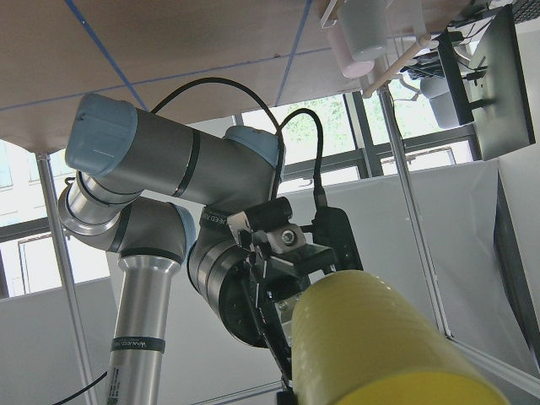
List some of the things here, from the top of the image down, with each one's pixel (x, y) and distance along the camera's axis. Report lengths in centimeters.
black computer monitor: [462, 112], 112.5 cm
black computer monitor: [503, 121], 99.9 cm

